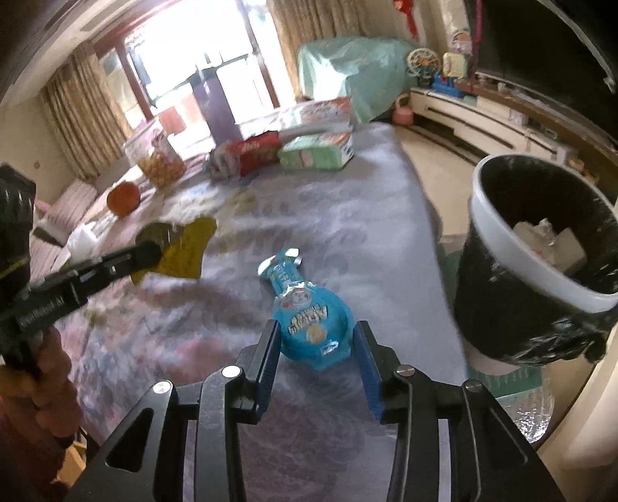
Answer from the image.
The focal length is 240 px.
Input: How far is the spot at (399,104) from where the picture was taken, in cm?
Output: 134.6 cm
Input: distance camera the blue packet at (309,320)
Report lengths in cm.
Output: 11.9 cm
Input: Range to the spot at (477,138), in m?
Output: 0.939 m
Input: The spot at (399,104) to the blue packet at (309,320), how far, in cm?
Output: 181.5 cm
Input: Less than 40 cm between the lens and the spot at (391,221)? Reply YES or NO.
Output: YES
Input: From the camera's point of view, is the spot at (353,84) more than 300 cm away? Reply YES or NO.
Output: NO
